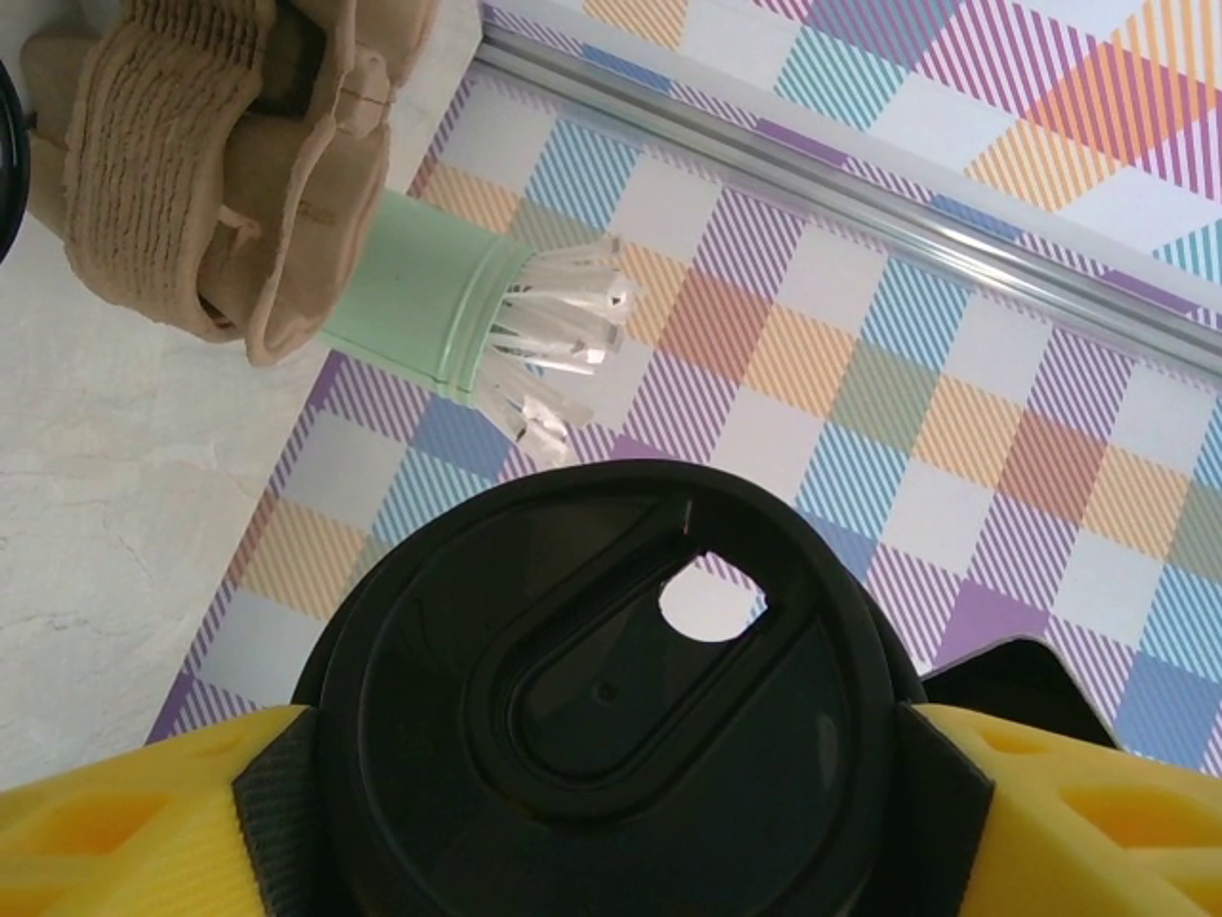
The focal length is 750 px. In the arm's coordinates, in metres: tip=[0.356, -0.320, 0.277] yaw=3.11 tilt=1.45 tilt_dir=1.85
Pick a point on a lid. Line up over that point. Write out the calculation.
Lid: pixel (611, 747)
Where the gripper would land: (578, 734)
Gap right in the image ≈ -0.001 m
Gap up in the image ≈ -0.001 m
Image right, in the arm's axes = (cos(yaw), sin(yaw)) = (cos(3.11), sin(3.11)) = (-1.000, 0.032)
Image up, in the arm's axes = (-sin(yaw), cos(yaw)) = (-0.032, -1.000)
Move = gap right × image right + gap up × image up = -0.001 × (-1.000, 0.032) + (-0.001) × (-0.032, -1.000) = (0.001, 0.001) m
New position = tip + move = (0.356, -0.320) + (0.001, 0.001) = (0.357, -0.319) m
Length of the move = √(0.001² + 0.001²) = 0.001 m
Lined up already (within 0.02 m)? 0.001 < 0.02, so yes
